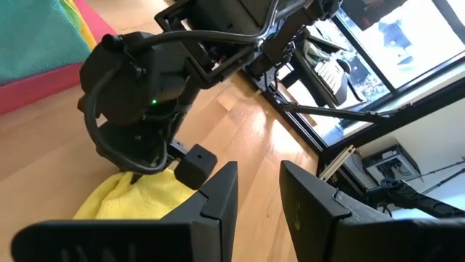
If this photo were printed on thin paper, held up to a light and viewed from the back, on which side would the yellow cloth at x=144, y=200 be: right or left? Return JSON.
=> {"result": "right"}
Dragging the yellow cloth at x=144, y=200 to the right in the image: away from the centre or toward the centre? Return JSON.
=> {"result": "toward the centre"}
